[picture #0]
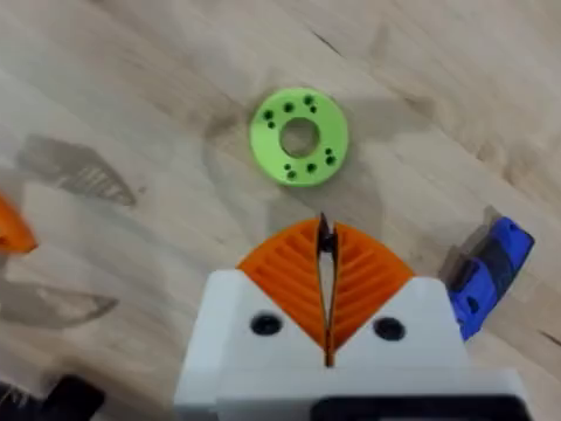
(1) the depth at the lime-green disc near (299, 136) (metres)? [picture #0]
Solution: 0.408 meters
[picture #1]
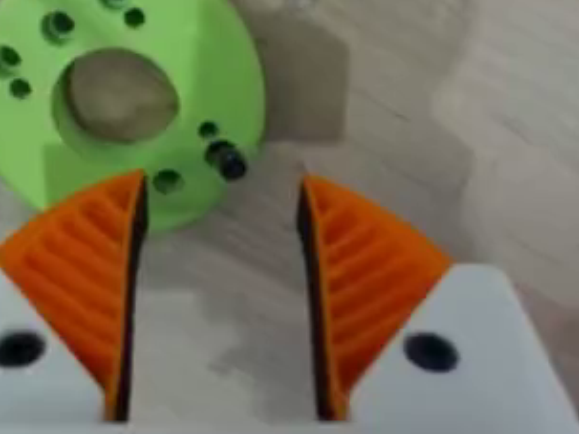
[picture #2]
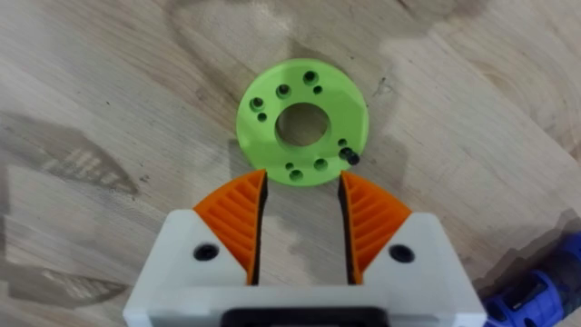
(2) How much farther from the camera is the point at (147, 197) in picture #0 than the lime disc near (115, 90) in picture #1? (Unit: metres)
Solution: 0.197 meters
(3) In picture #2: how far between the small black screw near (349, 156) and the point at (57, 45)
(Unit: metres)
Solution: 0.209 meters
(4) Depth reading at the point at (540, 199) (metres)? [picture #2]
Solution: 0.272 meters
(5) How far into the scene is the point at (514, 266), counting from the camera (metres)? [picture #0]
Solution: 0.406 meters
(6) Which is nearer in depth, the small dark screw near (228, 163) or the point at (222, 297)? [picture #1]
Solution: The small dark screw near (228, 163)
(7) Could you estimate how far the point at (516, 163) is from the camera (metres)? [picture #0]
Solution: 0.439 meters
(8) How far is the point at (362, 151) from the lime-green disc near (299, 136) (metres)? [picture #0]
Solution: 0.065 meters
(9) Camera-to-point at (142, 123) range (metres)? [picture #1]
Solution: 0.226 meters
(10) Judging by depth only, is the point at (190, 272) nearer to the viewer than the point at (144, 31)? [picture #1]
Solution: No
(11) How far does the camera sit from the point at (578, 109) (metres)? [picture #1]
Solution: 0.241 meters
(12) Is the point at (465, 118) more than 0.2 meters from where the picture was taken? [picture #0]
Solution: Yes
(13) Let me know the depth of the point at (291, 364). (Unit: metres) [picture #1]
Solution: 0.283 meters
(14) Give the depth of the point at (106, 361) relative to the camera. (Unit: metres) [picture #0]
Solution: 0.453 meters
